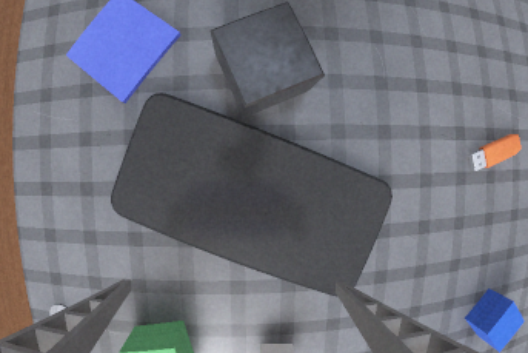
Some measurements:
Q1. Hey, is the cube at (494, 319) within 10 centimetres of your fingertips right now?
A) No
B) Yes
A1. A

Q2. Operator here: in the gripper camera, should I jog up or down to aim at the cube at (265, 59)?
A) up
B) down
A2. A

Q3. You're trying to reach the USB stick. Move left or right?
A) right
B) left
A3. A

